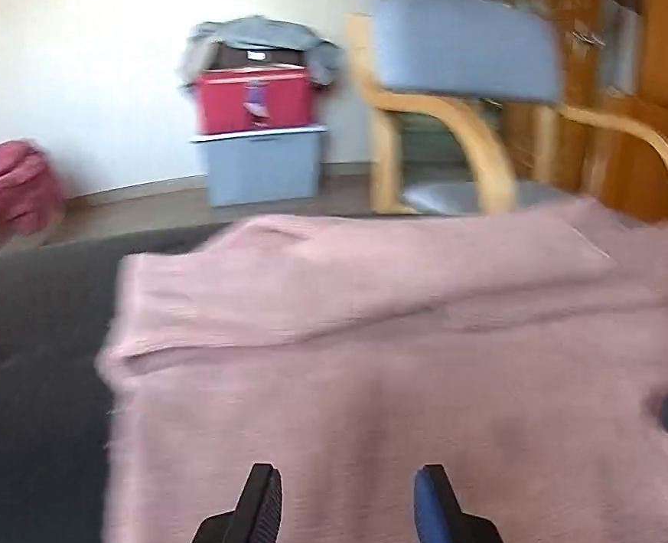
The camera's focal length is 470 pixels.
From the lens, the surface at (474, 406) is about two hundred twenty-five millimetres away.
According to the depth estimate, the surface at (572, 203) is four hundred thirty-six millimetres from the camera.
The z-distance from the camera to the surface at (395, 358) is two hundred sixty-three millimetres.
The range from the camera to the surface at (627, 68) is one thousand eight hundred thirty millimetres.
